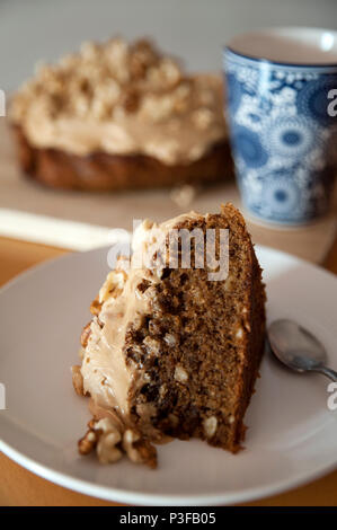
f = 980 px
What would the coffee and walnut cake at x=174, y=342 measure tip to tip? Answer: 0.105 m
